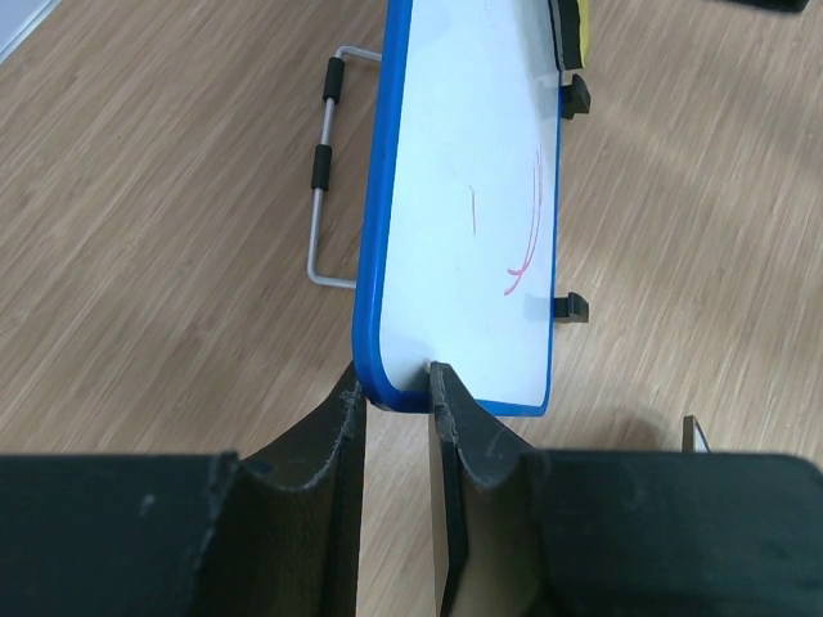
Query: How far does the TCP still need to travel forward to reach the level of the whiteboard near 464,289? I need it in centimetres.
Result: 3.5 cm
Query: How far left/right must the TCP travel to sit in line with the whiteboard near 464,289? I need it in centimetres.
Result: 2.2 cm to the right
